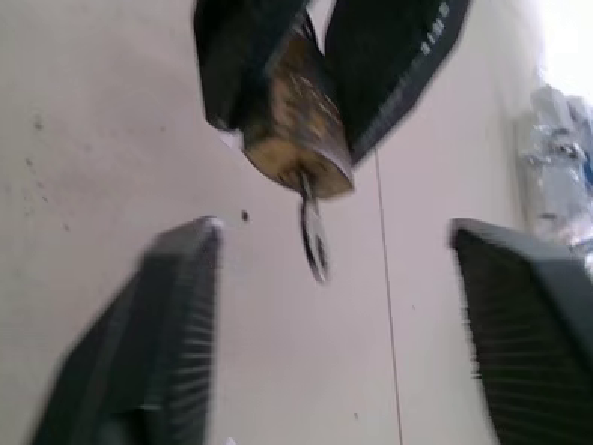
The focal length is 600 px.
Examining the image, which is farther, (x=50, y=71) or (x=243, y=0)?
(x=50, y=71)

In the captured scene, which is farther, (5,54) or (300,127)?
(5,54)

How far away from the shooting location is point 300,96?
0.309ft

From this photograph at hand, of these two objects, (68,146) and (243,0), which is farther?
(68,146)

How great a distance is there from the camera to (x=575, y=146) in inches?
15.90

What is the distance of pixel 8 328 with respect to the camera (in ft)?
0.428

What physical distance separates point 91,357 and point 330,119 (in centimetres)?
5.4

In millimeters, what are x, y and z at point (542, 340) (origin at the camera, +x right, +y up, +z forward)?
(28, -14, 73)

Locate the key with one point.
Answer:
(312,229)

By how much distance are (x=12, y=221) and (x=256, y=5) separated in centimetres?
8.9

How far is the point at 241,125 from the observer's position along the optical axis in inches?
3.71

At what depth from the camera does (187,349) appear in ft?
0.225

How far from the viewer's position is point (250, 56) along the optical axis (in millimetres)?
86

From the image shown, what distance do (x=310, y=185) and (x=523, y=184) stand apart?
36.3 centimetres

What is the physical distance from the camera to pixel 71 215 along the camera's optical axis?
0.493 ft

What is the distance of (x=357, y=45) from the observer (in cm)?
11.0

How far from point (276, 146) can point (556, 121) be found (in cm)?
37.7

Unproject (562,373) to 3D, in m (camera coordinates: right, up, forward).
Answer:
(0.029, -0.016, 0.068)
